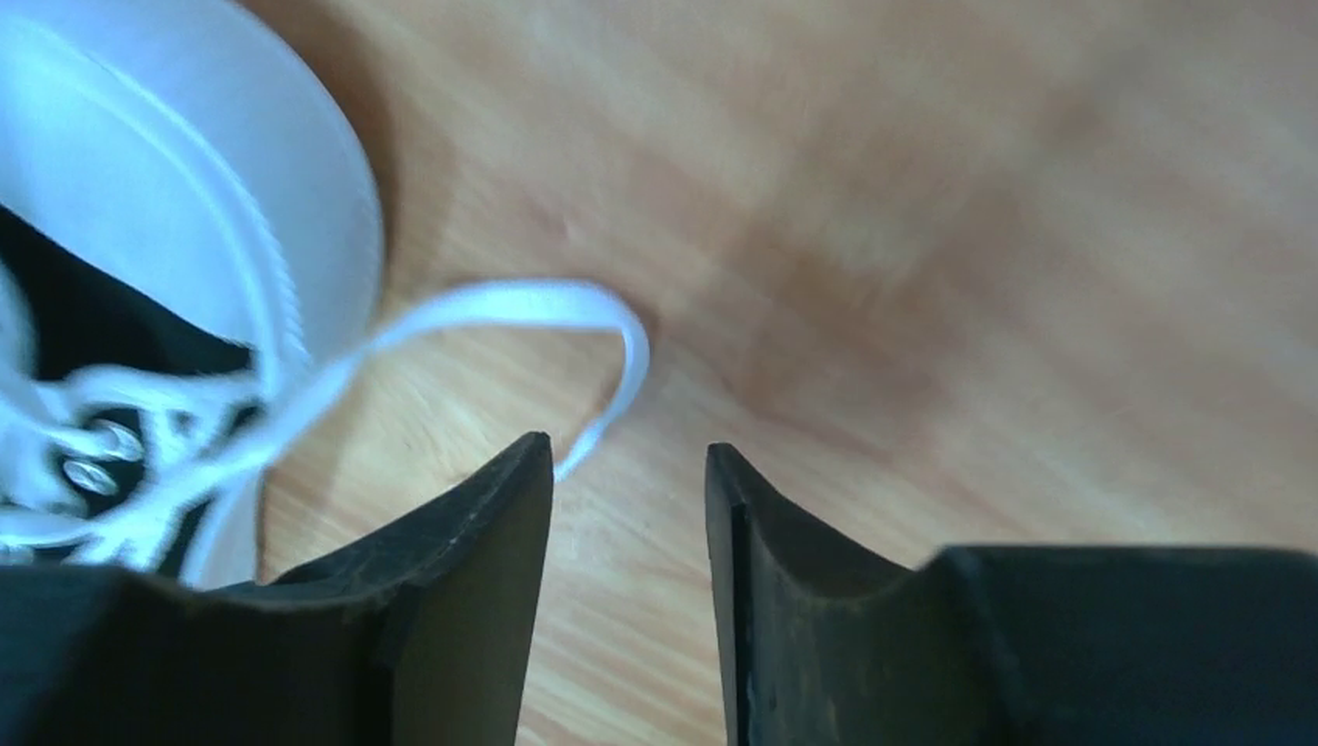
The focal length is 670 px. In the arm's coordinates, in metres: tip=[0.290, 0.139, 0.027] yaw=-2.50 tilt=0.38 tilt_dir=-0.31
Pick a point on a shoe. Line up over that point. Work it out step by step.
Shoe: pixel (195, 237)
Going straight down, the gripper lands at: (644, 406)
Offset right in the image ≈ -0.069 m
Offset up in the image ≈ 0.054 m
Image right, in the arm's axes = (cos(yaw), sin(yaw)) = (cos(-2.50), sin(-2.50)) = (-0.801, -0.598)
Image up, in the arm's axes = (-sin(yaw), cos(yaw)) = (0.598, -0.801)
Move = offset right × image right + offset up × image up = -0.069 × (-0.801, -0.598) + 0.054 × (0.598, -0.801) = (0.088, -0.002) m
New position = tip + move = (0.290, 0.139) + (0.088, -0.002) = (0.378, 0.137) m
Length of the move = √(0.088² + (-0.002)²) = 0.088 m
Lined up already (within 0.02 m)? 0.088 ≥ 0.02, so no
